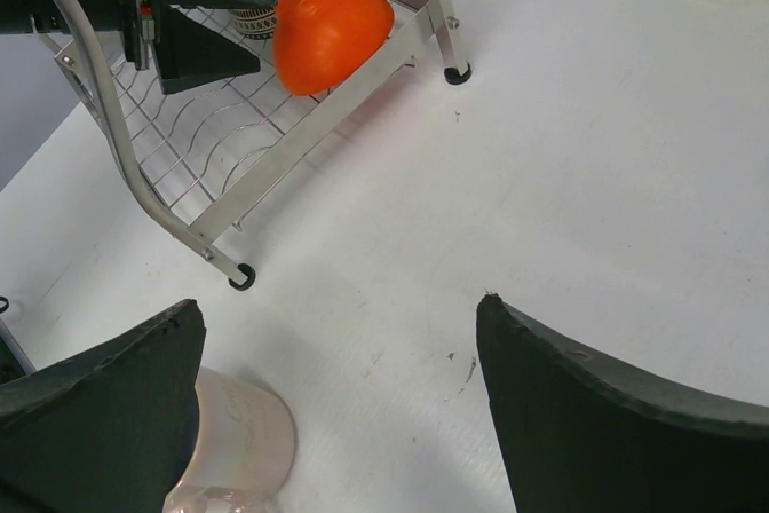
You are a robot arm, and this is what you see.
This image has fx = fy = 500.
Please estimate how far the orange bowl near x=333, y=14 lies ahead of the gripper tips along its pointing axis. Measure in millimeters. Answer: ~290 mm.
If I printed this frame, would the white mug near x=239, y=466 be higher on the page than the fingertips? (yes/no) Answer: No.
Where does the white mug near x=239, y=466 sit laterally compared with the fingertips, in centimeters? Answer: Left by 5.8 cm.
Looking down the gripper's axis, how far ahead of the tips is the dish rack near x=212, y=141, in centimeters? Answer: ~31.3 cm.
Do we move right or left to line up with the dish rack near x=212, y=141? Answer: Left.
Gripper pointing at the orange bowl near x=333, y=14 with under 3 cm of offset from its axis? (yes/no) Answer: No.
